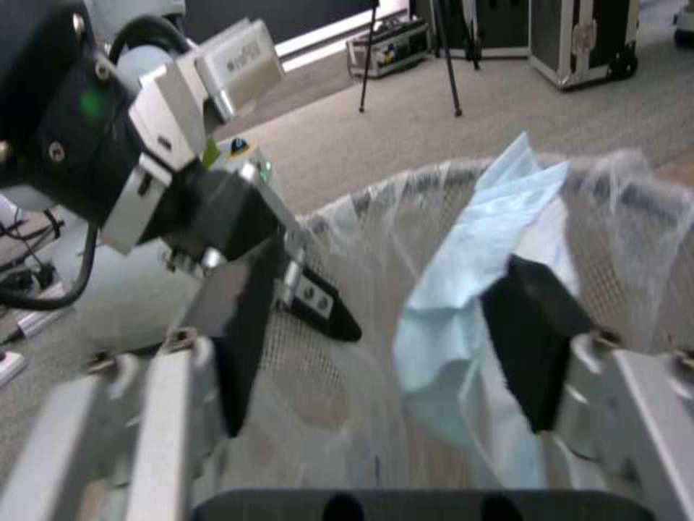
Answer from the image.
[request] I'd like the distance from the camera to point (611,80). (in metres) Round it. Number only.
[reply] 1.3
